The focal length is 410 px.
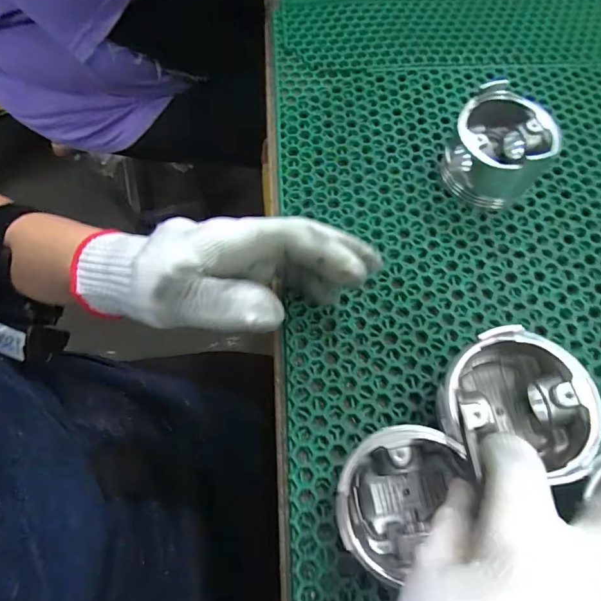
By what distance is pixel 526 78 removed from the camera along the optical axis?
36.7cm

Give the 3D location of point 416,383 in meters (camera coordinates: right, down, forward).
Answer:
(0.076, 0.054, 0.267)

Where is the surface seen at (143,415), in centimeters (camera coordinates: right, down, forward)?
(-13.9, 10.2, 36.7)

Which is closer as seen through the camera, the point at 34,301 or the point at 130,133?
the point at 34,301

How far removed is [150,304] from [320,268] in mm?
90

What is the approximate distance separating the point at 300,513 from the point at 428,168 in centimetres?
27.1

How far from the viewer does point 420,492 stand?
23.2 centimetres

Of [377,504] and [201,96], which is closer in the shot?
[377,504]

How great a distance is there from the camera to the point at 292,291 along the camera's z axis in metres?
0.288

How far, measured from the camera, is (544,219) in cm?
31.1

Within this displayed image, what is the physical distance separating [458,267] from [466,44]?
242 mm

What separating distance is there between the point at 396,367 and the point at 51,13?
0.477m

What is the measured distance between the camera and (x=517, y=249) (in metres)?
0.302

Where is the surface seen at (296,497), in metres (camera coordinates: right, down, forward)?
(-0.002, 0.116, 0.242)

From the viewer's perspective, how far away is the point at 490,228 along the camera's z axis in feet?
1.015

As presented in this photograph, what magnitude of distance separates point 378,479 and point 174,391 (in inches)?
9.56

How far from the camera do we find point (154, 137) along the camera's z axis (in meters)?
0.675

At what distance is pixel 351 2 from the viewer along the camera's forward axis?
1.304ft

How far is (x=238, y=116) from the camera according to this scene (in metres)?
0.659

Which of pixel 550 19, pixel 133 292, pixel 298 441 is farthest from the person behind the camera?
pixel 550 19

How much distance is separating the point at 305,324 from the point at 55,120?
57.3cm

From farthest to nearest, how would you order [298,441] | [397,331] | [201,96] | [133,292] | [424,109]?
[201,96], [424,109], [397,331], [298,441], [133,292]

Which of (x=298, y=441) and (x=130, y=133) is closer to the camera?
(x=298, y=441)
